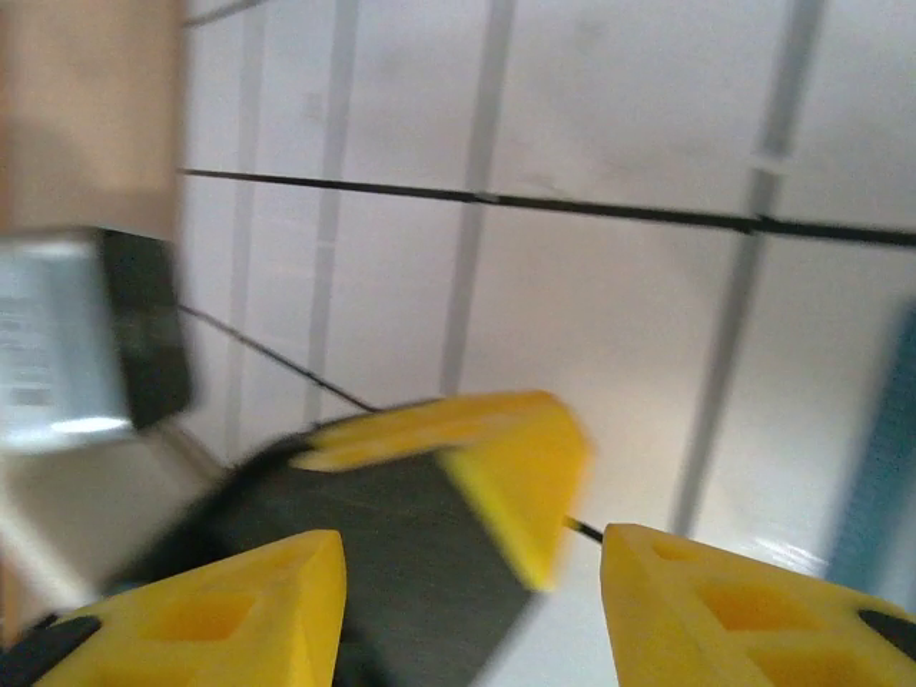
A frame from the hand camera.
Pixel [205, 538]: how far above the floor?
About 115 millimetres.

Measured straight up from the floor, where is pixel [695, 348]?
About 0 millimetres.

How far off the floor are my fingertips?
About 89 millimetres.

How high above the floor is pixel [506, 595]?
About 73 millimetres.

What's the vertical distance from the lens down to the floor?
About 153 millimetres.

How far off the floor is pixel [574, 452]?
About 47 millimetres.

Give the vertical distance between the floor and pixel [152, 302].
About 116 millimetres.

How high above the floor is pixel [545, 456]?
About 56 millimetres.

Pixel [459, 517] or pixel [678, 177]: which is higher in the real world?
Pixel [459, 517].

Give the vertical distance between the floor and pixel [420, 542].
About 86 millimetres.

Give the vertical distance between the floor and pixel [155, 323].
About 116 millimetres.

